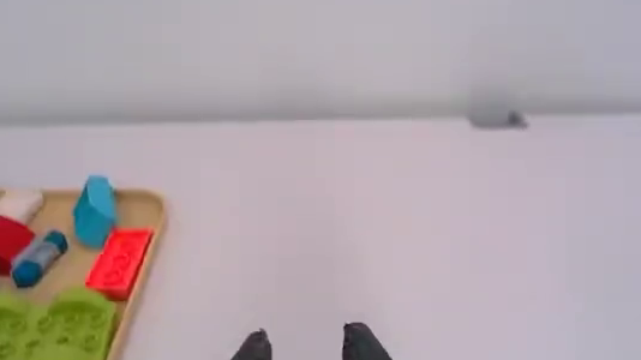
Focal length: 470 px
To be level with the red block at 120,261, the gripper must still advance 214mm.
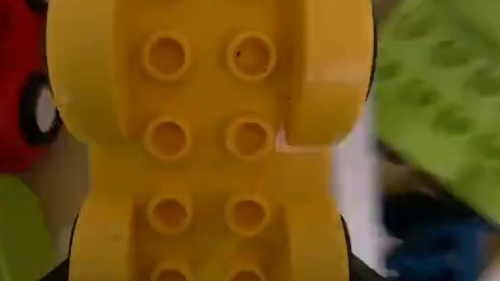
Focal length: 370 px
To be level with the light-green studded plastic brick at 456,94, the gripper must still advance 39mm.
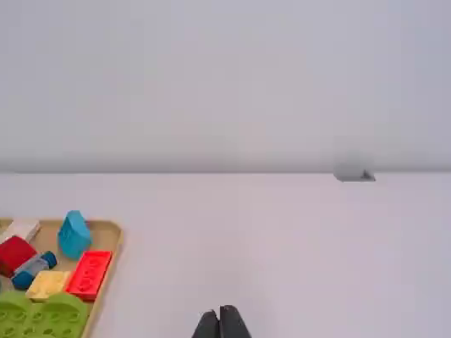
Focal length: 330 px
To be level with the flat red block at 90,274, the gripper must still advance 206mm.
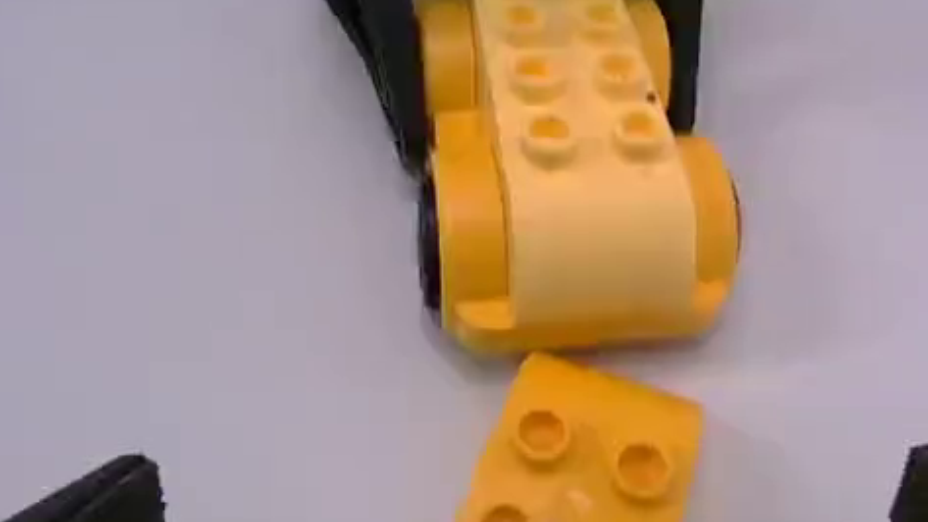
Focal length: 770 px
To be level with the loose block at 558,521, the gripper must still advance 15mm.
